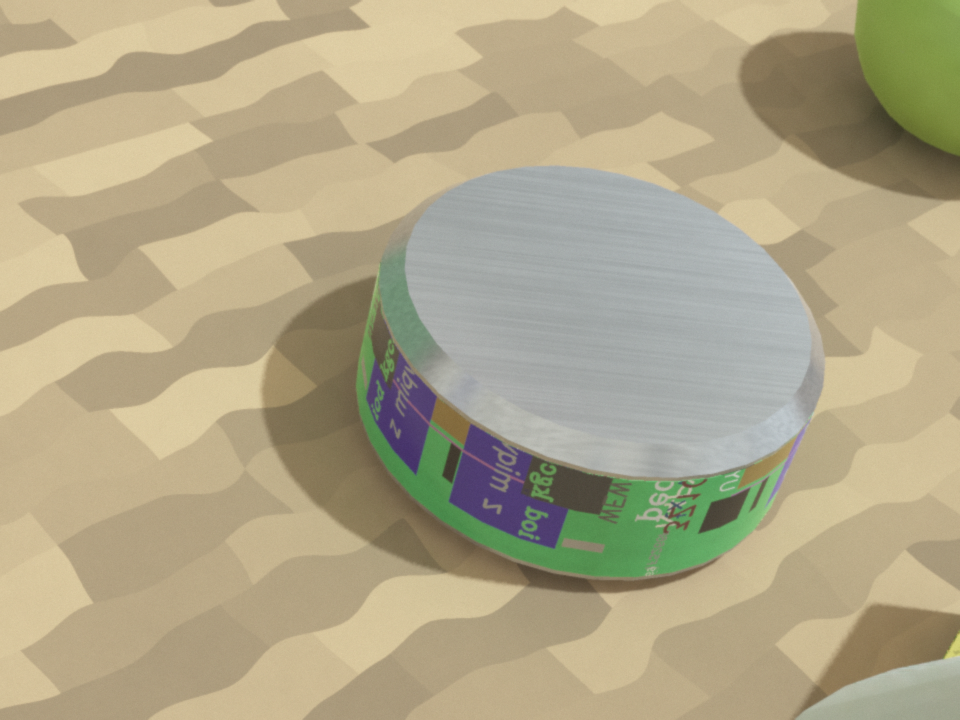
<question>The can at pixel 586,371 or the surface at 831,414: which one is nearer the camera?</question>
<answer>The can at pixel 586,371.</answer>
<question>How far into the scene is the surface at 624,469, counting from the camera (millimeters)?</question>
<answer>303 millimeters.</answer>
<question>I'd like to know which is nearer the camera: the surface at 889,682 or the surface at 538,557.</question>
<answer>The surface at 889,682.</answer>
